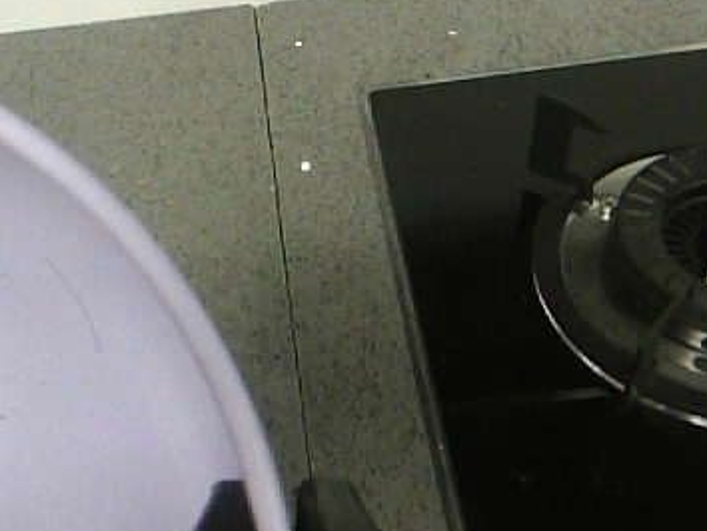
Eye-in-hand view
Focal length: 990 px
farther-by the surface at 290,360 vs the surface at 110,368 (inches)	13
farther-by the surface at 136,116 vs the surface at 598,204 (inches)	3
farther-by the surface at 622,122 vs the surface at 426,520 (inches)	6
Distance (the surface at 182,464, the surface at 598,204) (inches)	15
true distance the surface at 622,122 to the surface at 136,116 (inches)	11
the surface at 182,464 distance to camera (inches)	5
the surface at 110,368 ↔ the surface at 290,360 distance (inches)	13
